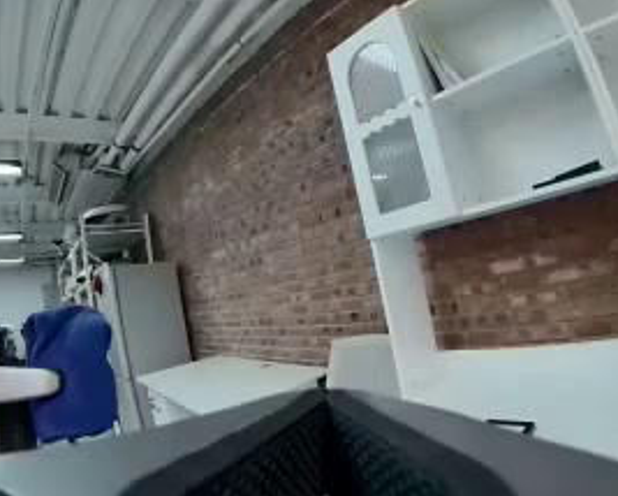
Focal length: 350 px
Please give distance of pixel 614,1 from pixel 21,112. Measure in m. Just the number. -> 3.7
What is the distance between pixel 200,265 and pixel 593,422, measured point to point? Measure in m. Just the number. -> 2.3
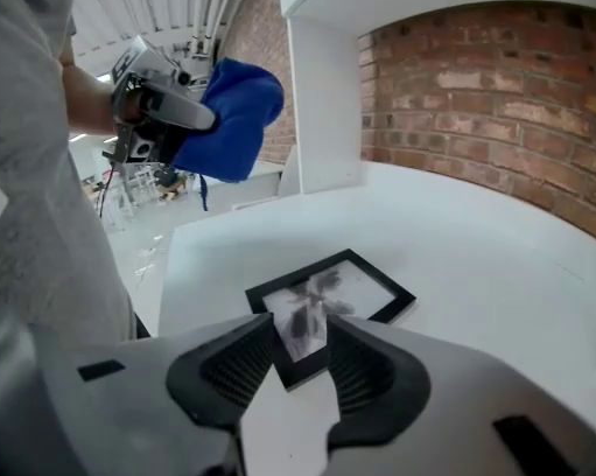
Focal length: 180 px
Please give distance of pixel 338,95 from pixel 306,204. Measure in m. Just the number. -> 0.3
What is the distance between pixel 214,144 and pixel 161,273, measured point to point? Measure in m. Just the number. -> 1.9
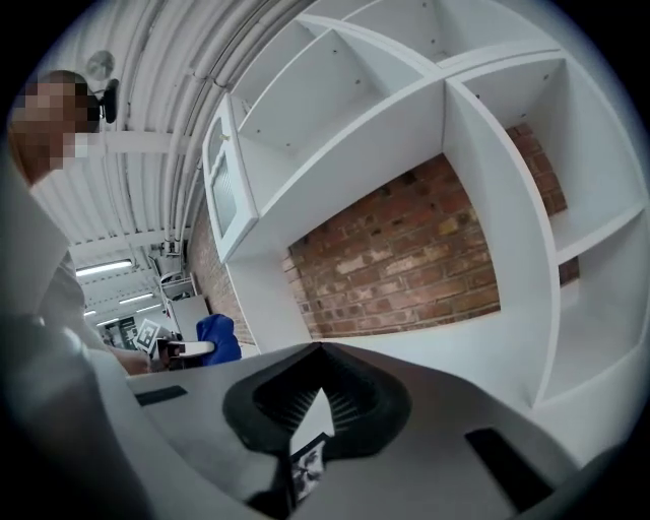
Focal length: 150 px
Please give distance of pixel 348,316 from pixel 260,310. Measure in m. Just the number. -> 0.3
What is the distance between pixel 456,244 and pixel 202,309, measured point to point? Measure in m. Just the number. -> 2.6
